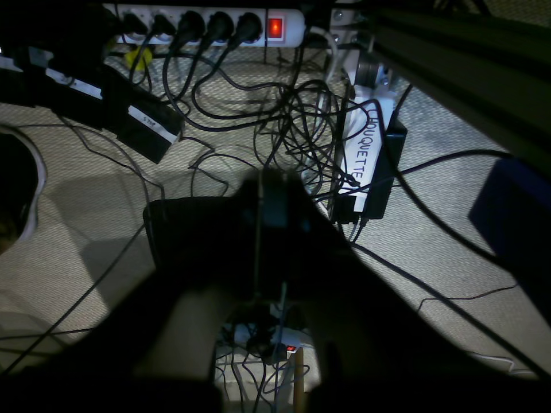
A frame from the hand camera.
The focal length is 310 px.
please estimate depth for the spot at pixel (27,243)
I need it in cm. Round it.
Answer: 73 cm
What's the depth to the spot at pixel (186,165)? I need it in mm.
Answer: 608 mm
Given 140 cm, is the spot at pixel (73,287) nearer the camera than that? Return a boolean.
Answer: true
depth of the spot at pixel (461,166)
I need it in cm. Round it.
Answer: 64 cm
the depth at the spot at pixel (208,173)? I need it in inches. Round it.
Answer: 24 in
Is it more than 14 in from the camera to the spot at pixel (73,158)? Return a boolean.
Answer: true
